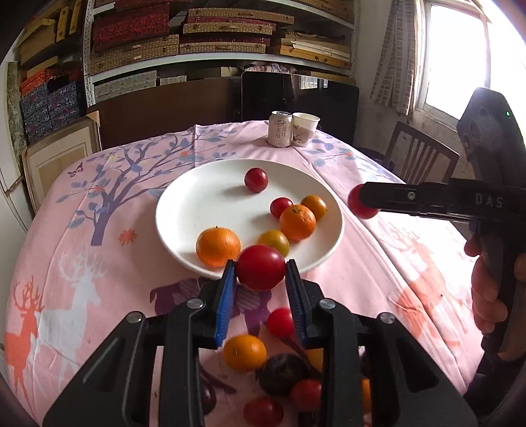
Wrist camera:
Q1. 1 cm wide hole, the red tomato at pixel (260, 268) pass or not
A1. No

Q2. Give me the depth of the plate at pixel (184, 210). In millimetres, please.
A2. 281 mm

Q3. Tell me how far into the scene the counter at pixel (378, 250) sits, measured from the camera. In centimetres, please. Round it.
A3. 26 cm

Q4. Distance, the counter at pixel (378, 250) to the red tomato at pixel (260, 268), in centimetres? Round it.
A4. 23 cm

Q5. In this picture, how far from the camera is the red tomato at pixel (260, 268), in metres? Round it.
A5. 0.11 m

